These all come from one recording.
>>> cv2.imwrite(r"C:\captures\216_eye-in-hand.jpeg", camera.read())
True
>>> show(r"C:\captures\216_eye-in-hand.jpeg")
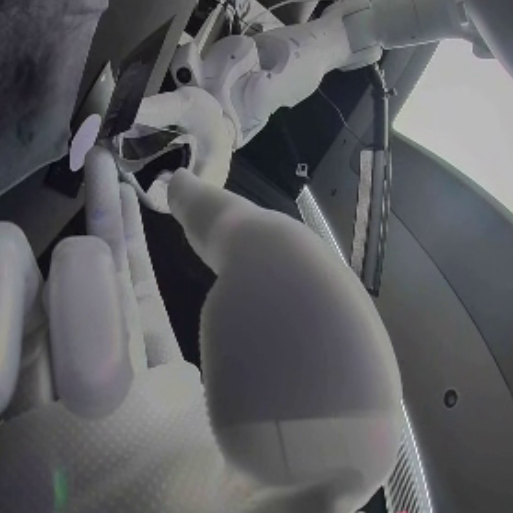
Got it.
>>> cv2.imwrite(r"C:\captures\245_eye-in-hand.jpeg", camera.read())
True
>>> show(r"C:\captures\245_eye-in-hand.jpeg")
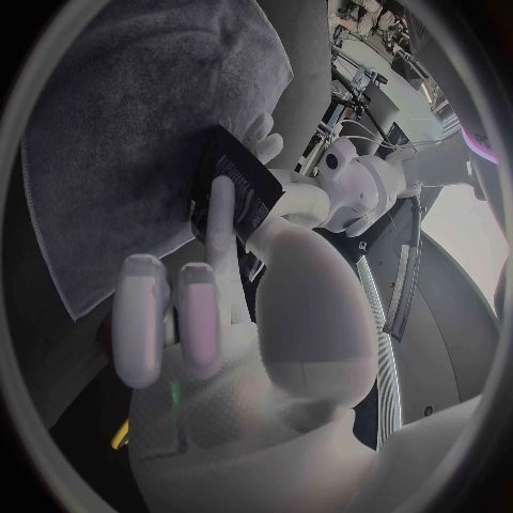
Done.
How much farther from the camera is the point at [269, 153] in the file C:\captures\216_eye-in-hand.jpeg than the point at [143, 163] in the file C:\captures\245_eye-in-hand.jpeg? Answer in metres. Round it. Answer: 2.85 metres
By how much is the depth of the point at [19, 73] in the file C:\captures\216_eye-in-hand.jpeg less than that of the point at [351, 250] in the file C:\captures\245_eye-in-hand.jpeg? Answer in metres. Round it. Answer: 2.36 metres
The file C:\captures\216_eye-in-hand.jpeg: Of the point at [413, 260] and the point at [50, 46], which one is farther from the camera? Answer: the point at [413, 260]
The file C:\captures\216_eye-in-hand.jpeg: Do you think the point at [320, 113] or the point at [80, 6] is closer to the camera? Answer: the point at [80, 6]
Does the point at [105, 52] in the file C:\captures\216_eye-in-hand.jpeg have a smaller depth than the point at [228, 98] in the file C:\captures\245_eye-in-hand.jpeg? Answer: no
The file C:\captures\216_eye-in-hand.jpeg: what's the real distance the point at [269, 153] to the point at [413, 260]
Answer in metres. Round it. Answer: around 1.87 metres
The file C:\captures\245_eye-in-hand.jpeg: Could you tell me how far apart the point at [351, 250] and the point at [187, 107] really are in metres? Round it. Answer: around 3.13 metres
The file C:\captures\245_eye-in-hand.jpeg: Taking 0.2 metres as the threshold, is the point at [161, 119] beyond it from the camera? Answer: no
